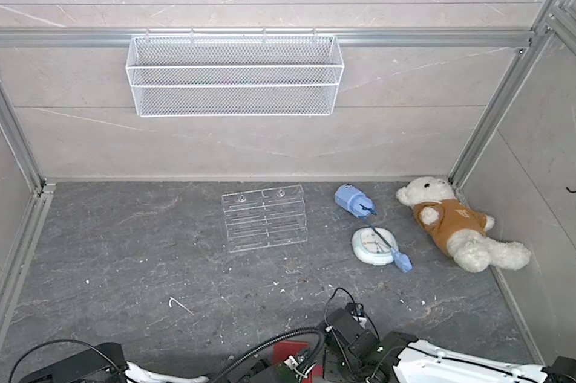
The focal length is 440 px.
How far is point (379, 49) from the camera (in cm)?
97.7
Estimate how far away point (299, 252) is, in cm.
107.9
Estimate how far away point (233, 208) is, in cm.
108.4
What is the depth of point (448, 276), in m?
1.04
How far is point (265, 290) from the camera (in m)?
1.01
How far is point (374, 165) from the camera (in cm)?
124.3
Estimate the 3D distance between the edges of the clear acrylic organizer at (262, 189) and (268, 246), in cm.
14.2
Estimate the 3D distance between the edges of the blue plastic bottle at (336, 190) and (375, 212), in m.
0.12
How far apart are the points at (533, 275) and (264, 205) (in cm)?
62.5
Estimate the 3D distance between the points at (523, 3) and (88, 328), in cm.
113.6
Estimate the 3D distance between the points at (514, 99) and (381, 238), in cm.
45.3
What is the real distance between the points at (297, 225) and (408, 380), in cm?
56.3
